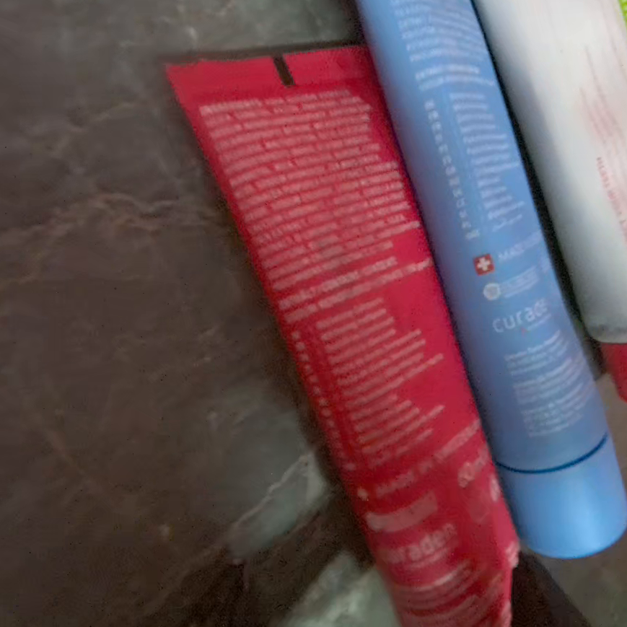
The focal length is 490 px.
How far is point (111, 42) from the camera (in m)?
0.088
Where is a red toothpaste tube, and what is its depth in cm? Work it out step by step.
Position in the image: (340, 298)
Edge pixels: (316, 418), (461, 358)
Apparent span = sqrt((461 - 316)^2 + (418 - 358)^2) = 157 px
Actual span: about 3.3 cm
Depth = focal length * actual span / apparent span = 490 * 3.3 / 157 = 10.3 cm
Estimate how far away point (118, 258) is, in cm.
8.8
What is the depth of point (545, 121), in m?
0.123
